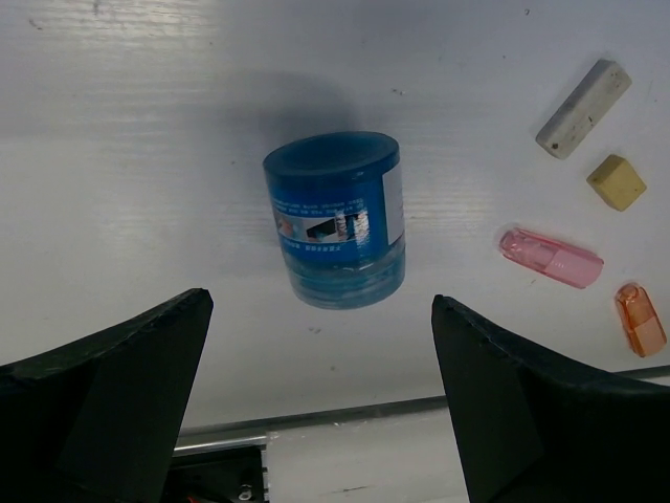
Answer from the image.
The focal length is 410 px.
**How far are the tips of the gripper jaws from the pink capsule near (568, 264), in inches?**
8.6 in

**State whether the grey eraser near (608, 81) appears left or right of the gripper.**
right

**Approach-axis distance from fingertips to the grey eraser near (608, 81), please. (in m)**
0.137 m

